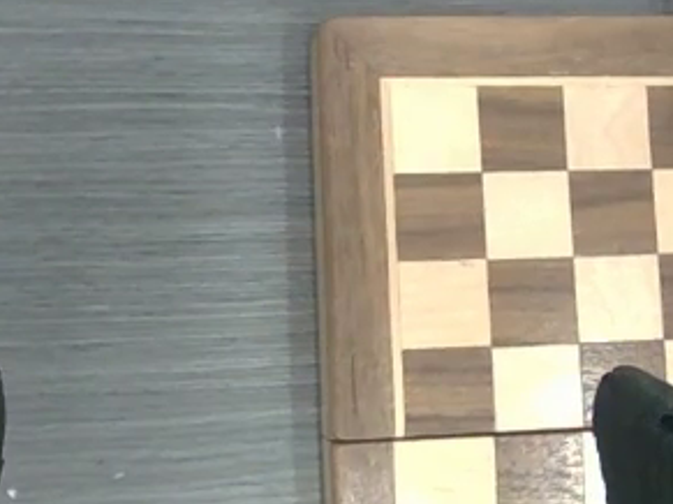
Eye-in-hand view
> Is the spot at (597, 84) less than 200 millimeters away from where the picture was taken?
[A] No
[B] Yes
A
> does the spot at (163, 93) sit further than 500 millimeters away from the lens
[A] Yes
[B] No
B
> Could you estimate how far the spot at (514, 135) is from the camera?
[A] 65 millimeters
[B] 346 millimeters
[C] 198 millimeters
[D] 114 millimeters
B
